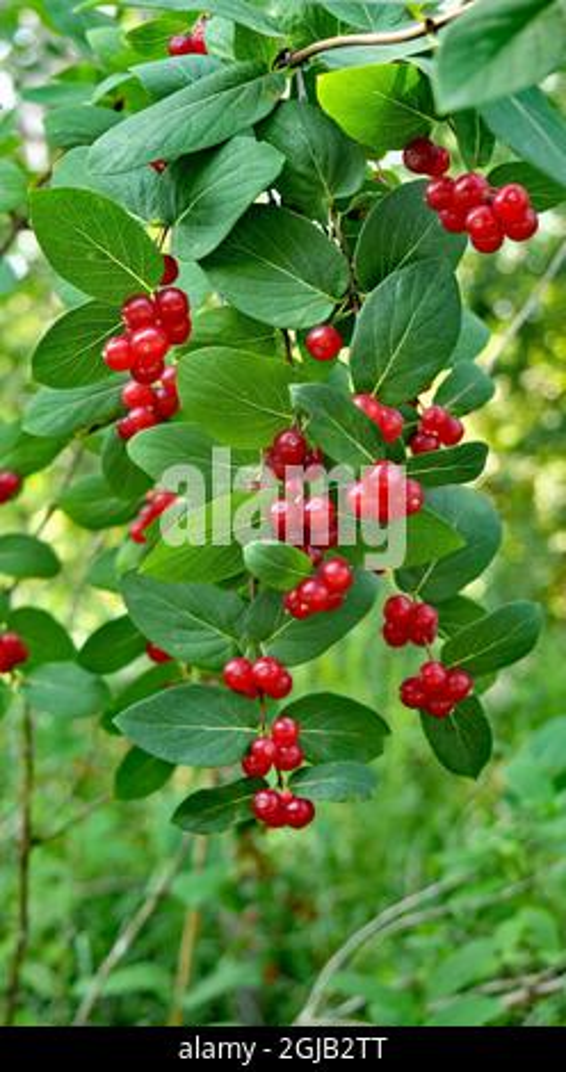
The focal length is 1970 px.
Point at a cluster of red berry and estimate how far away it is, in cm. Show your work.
Position in the image: (149, 354)
Edge pixels: (135, 434), (167, 258)
Span in pixels = sqrt((167 - 135)^2 + (434 - 258)^2) = 179 px
Actual span: about 3.9 cm
Distance from the camera = focal length * actual span / span in pixels = 1970 * 3.9 / 179 = 42.9 cm
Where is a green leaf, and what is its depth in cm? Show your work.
Position in the image: (190, 119)
Edge pixels: (90, 163), (284, 76)
Span in pixels = sqrt((284 - 90)^2 + (163 - 76)^2) = 213 px
Actual span: about 4.4 cm
Distance from the camera = focal length * actual span / span in pixels = 1970 * 4.4 / 213 = 40.7 cm
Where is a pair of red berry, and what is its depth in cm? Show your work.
Position in the image: (384, 493)
Edge pixels: (348, 496), (423, 491)
Span in pixels = sqrt((423 - 348)^2 + (496 - 491)^2) = 75 px
Actual span: about 1.5 cm
Distance from the camera = focal length * actual span / span in pixels = 1970 * 1.5 / 75 = 39.4 cm
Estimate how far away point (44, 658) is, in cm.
57.0
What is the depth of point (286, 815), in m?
0.450
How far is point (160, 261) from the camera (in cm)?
42.9
